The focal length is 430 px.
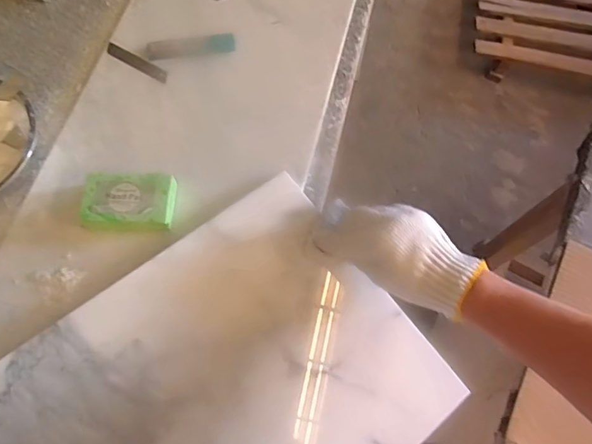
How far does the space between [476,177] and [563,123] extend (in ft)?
1.055

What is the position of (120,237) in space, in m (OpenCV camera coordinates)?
(-0.188, 0.017, 0.457)

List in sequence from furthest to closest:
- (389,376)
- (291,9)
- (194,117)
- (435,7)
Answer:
(435,7), (291,9), (194,117), (389,376)

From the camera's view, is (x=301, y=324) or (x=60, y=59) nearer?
(x=301, y=324)

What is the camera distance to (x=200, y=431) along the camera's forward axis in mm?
394

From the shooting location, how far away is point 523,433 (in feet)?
1.760

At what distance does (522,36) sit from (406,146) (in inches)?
20.97

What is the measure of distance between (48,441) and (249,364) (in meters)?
0.186

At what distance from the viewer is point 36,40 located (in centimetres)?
57.5

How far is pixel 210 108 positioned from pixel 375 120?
1.061 m

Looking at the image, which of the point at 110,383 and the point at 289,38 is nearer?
the point at 110,383

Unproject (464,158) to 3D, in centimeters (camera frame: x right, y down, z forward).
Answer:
(54.6, -20.4, 141.9)

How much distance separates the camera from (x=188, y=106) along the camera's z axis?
52.8cm

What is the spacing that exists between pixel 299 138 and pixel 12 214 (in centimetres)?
34.1

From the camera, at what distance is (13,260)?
0.454 metres

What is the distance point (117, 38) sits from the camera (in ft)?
1.871

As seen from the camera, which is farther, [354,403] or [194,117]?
[194,117]

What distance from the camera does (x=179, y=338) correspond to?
41.2cm

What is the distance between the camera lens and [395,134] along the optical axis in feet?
4.836

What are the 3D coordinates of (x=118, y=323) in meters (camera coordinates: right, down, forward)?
(-0.169, 0.097, 0.405)

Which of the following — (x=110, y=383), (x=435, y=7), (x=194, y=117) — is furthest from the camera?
(x=435, y=7)

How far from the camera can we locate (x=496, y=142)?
144.6 centimetres

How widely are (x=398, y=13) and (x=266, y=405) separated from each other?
1559mm
